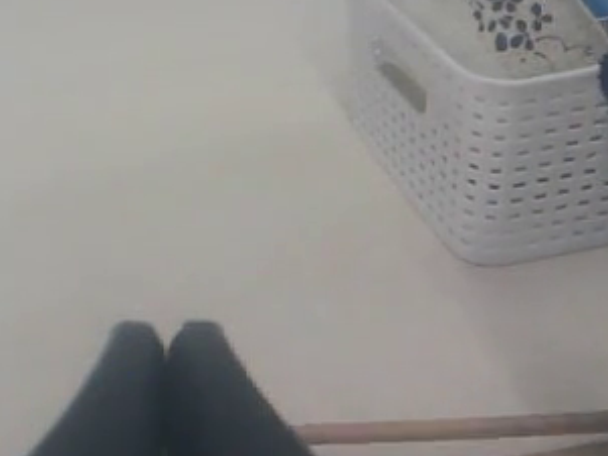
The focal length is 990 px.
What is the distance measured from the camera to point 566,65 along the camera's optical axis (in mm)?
394

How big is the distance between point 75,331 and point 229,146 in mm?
140

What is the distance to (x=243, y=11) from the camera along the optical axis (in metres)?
0.610

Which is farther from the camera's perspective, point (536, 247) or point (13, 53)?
point (13, 53)

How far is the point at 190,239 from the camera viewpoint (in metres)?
0.432

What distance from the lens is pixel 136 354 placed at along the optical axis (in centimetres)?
10.8

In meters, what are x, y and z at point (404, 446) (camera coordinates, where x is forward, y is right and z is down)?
(0.348, 0.033, 0.073)

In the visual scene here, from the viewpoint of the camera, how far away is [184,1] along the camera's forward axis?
0.621 meters

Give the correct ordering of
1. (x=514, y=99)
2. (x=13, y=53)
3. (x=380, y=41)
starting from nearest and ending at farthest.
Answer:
(x=514, y=99), (x=380, y=41), (x=13, y=53)

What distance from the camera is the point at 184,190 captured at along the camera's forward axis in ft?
1.507

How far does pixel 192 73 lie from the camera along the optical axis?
54.6 centimetres

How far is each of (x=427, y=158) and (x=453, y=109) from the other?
4.1 cm

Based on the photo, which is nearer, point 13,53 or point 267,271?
point 267,271

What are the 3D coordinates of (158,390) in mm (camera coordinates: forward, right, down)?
(99, -14, 16)

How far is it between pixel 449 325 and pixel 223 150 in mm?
151

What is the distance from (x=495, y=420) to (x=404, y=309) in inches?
2.30

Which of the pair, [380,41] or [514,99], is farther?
[380,41]

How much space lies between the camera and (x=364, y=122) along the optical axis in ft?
1.592

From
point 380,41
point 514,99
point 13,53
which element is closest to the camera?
point 514,99

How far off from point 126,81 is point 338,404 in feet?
0.832

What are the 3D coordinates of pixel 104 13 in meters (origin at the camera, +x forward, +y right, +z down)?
(0.612, -0.126, -0.136)

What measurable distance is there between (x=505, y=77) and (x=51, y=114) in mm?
241

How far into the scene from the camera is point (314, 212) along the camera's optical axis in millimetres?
448
